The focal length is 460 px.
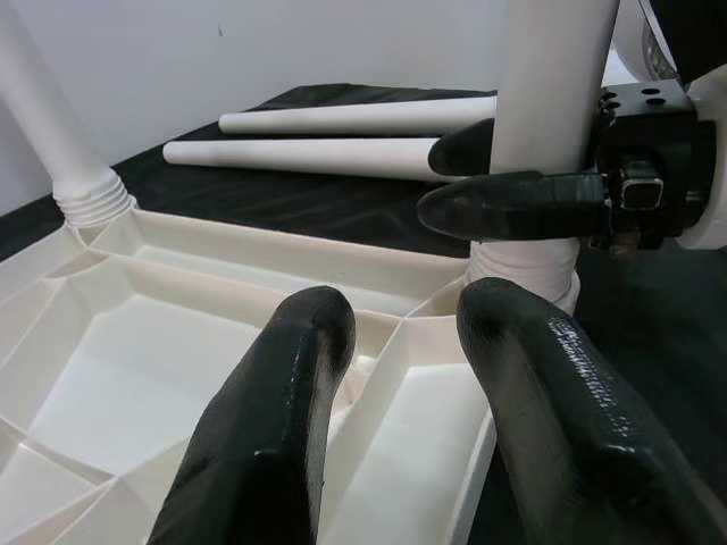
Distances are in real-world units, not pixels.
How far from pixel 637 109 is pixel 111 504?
0.746 feet

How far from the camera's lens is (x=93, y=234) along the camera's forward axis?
346 millimetres

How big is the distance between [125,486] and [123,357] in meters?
0.123

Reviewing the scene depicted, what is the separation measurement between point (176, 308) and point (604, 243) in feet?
0.816

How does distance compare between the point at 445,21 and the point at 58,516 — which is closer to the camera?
the point at 58,516

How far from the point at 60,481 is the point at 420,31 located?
0.883 meters

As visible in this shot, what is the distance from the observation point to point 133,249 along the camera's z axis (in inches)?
14.13

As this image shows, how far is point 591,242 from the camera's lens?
17.4cm

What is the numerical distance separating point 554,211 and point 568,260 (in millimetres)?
51

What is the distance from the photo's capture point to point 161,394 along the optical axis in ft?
0.778

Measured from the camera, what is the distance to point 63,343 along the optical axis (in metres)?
0.277

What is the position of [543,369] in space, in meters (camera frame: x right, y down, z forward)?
(0.024, 0.014, 0.064)

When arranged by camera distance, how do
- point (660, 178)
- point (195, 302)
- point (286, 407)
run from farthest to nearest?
1. point (195, 302)
2. point (660, 178)
3. point (286, 407)

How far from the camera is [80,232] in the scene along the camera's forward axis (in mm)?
343

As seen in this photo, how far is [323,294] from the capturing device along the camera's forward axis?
90 millimetres

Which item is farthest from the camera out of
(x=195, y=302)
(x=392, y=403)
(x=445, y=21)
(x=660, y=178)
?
(x=445, y=21)

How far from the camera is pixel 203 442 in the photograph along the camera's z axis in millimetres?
60

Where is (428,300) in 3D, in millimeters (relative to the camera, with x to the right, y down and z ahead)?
(32, 15, 242)

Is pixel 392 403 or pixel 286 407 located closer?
pixel 286 407

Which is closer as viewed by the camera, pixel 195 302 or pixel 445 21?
pixel 195 302

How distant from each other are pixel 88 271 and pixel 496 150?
262mm

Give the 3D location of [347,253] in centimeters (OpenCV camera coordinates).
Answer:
(-1.2, -1.0, 27.1)

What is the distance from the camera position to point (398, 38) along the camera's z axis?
83.6 centimetres
